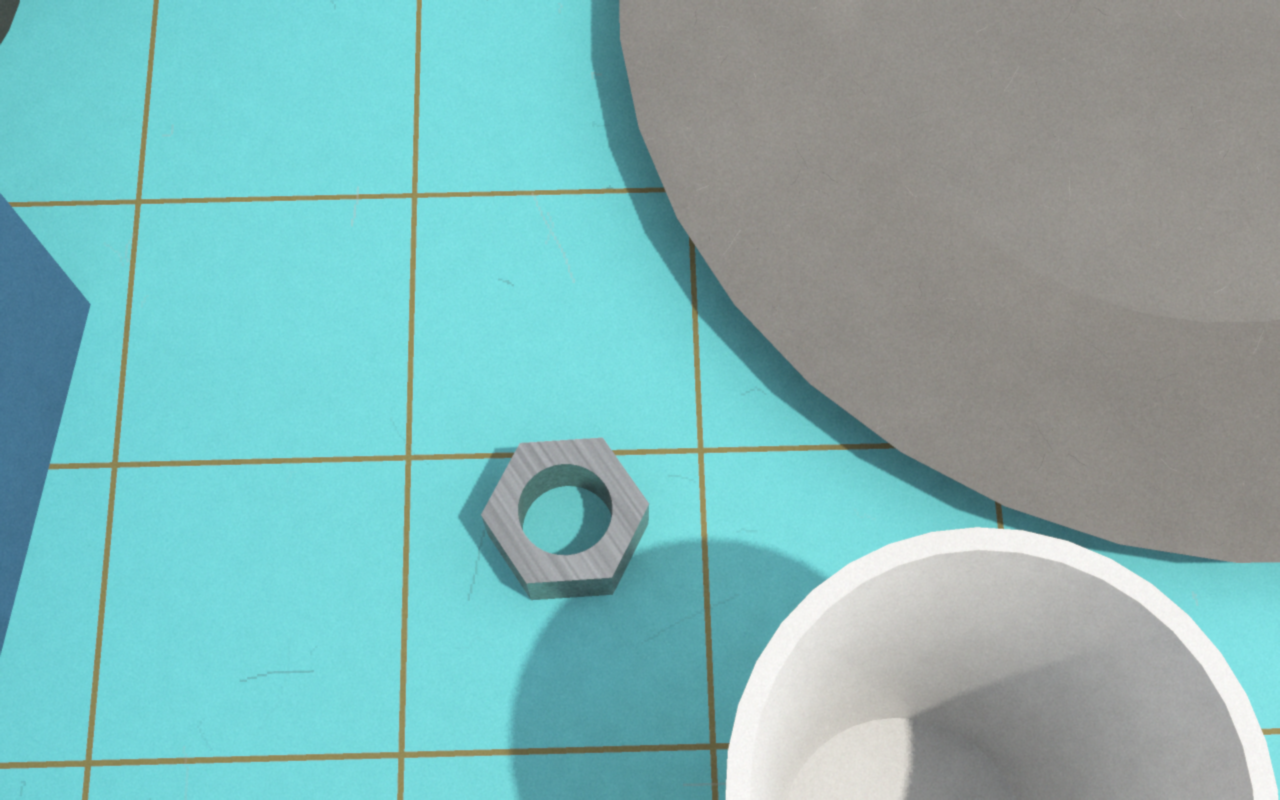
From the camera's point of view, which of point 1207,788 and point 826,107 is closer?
point 1207,788

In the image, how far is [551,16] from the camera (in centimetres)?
33.0

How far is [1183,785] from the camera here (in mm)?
216

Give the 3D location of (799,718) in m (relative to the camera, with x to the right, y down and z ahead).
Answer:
(0.024, 0.048, 0.241)

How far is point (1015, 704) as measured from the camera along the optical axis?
0.829 feet

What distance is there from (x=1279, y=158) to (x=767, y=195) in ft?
0.339

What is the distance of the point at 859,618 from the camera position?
220 mm

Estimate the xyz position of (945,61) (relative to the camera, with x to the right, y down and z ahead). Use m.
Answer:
(0.062, -0.068, 0.322)

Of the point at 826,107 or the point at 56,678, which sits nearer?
the point at 56,678

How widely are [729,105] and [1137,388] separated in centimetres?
9.4

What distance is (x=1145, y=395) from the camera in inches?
11.44

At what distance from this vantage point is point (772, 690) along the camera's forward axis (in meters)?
0.204

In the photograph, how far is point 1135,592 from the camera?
0.207 metres

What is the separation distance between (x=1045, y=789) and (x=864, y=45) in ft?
0.495

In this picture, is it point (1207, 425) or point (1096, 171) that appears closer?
point (1207, 425)

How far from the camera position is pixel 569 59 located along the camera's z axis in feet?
1.070

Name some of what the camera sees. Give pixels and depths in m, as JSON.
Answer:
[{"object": "nut", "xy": [546, 475], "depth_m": 0.286}]

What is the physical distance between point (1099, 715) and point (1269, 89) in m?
0.151
